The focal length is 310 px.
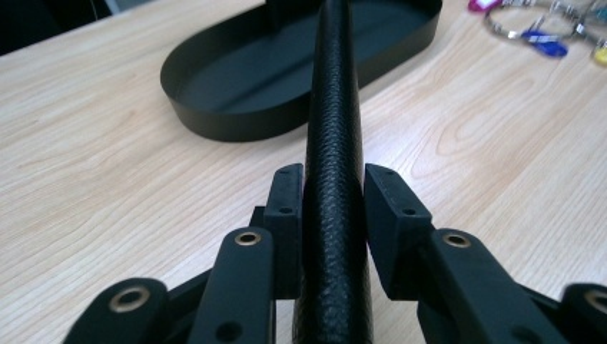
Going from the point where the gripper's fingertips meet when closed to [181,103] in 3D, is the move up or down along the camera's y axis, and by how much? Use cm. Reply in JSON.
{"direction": "up", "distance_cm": 6.0}

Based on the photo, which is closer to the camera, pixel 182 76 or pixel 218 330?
pixel 218 330

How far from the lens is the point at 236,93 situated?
0.290 metres

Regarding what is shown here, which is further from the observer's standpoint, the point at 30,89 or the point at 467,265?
the point at 30,89

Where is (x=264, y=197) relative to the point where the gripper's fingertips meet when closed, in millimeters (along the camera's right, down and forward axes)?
(-37, 9, 99)

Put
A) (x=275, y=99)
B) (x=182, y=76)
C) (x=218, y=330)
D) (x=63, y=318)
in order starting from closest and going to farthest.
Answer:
1. (x=218, y=330)
2. (x=63, y=318)
3. (x=275, y=99)
4. (x=182, y=76)

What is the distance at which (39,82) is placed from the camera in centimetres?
33.5

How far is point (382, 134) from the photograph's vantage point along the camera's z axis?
0.789ft

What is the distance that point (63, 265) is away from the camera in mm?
192

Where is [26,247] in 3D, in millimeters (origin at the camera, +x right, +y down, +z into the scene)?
(-182, 49, 203)

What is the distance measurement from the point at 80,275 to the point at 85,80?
23.5cm

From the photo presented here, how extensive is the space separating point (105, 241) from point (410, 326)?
7.51 inches

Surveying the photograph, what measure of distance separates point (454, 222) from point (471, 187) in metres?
0.032

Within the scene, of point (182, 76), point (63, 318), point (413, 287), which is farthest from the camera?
point (182, 76)

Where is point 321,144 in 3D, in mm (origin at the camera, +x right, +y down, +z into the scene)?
(7, -11, 122)

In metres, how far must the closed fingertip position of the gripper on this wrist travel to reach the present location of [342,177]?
0.011

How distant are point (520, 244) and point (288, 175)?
152 millimetres

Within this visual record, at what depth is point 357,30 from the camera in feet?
1.122

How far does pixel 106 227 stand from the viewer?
0.681 feet

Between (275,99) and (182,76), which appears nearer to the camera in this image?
(275,99)

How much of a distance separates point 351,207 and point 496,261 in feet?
0.139

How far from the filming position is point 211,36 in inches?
12.39

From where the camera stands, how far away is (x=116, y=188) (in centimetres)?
22.9

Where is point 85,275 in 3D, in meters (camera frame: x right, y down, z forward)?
(-0.132, 0.063, 0.186)

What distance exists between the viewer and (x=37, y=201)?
227mm

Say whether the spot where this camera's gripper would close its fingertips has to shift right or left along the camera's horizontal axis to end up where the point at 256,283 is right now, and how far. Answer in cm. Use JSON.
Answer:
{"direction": "left", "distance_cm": 1.8}

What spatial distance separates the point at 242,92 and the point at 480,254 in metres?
0.260
